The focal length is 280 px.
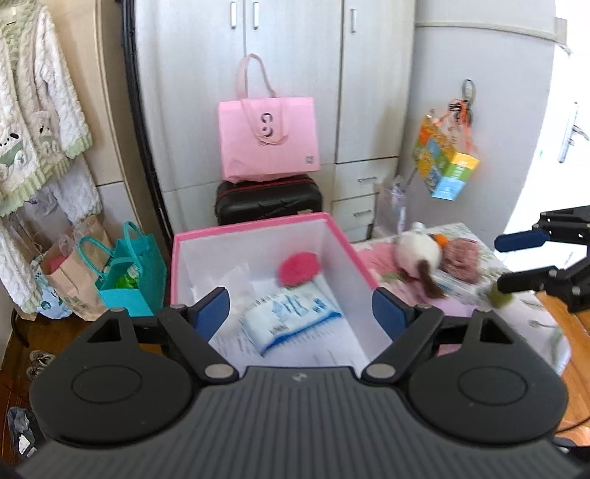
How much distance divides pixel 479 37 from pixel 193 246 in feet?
3.38

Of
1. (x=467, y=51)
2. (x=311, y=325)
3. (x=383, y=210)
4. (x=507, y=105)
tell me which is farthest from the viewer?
(x=383, y=210)

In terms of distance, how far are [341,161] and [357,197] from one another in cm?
22.7

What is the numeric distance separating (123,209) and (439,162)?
4.088 feet

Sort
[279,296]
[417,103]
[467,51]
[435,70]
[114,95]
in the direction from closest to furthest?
1. [279,296]
2. [467,51]
3. [114,95]
4. [435,70]
5. [417,103]

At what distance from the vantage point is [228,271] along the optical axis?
0.37 meters

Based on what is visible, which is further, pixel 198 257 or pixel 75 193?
pixel 75 193

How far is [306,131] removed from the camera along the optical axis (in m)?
0.87

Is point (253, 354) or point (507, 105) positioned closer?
point (253, 354)

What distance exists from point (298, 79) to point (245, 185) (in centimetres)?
42.1

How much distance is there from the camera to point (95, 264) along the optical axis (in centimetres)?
79.7

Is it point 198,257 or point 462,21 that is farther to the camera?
point 462,21

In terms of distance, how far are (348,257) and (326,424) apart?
0.28 meters

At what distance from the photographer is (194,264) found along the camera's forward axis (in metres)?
0.35

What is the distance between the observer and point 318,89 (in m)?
0.91

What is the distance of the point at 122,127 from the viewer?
879 millimetres

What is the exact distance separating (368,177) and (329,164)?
233 millimetres

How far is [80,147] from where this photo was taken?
67.3cm

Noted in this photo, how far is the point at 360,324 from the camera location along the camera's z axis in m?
0.31

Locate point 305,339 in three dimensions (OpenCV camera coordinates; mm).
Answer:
(10, 142, 330)

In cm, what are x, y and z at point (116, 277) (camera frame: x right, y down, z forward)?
(-65.6, 18.3, 82.9)

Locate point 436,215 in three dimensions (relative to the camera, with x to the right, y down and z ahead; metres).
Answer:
(0.576, -0.050, 1.045)

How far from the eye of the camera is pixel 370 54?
2.885ft
